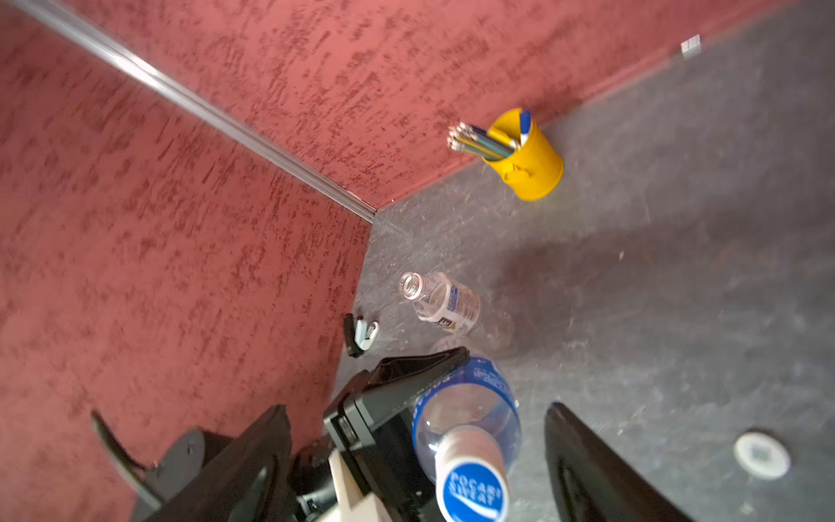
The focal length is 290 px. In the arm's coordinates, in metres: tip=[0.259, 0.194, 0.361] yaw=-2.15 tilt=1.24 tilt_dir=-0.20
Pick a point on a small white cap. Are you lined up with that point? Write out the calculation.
Small white cap: pixel (471, 486)
Spot straight below the gripper: (672, 459)
Gap right in the image ≈ -0.012 m
Gap up in the image ≈ -0.016 m
Image right, in the arm's axes = (cos(yaw), sin(yaw)) = (cos(-2.15), sin(-2.15)) = (-0.547, -0.837)
Image up, in the arm's axes = (-sin(yaw), cos(yaw)) = (0.837, -0.547)
Move = gap right × image right + gap up × image up = -0.012 × (-0.547, -0.837) + (-0.016) × (0.837, -0.547) = (-0.007, 0.019) m
New position = tip + move = (0.259, 0.194) + (-0.007, 0.019) = (0.252, 0.213) m
Length of the move = √((-0.007)² + 0.019²) = 0.02025 m
Lined up (within 0.02 m)? 0.02025 ≥ 0.02, so no
